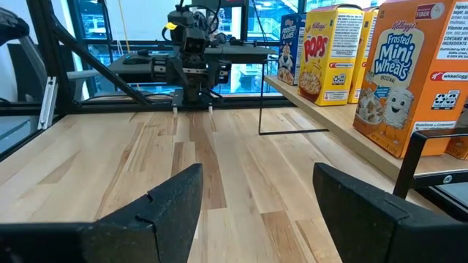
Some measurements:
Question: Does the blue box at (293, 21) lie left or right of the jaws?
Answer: Right

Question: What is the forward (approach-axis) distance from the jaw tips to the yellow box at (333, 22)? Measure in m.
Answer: 0.215 metres

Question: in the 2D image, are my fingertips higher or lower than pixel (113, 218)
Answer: Higher

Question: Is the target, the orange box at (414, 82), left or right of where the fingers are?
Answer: Right

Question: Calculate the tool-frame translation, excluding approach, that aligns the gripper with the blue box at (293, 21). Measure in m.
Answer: 0.089 metres right and 0.092 metres up

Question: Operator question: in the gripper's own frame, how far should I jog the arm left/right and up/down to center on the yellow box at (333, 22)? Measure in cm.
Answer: 10.3 centimetres right and 7.9 centimetres up

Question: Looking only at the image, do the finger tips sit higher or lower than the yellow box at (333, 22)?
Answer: Lower

